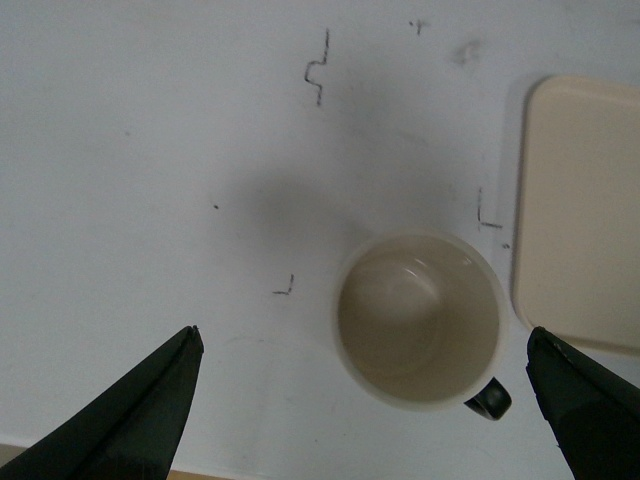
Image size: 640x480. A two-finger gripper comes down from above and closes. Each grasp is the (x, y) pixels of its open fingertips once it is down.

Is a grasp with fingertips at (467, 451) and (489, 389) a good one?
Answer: No

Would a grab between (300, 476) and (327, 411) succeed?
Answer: No

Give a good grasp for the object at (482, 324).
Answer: [[428, 335], [519, 338]]

